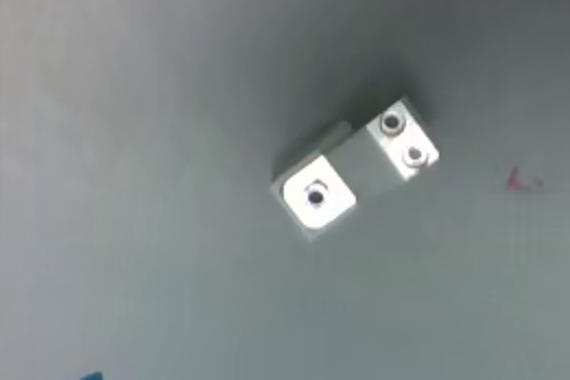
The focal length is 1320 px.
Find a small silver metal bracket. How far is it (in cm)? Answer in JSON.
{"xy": [374, 158], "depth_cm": 40.5}
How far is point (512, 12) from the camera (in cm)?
41.5
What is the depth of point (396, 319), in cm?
45.3
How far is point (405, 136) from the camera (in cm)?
40.0
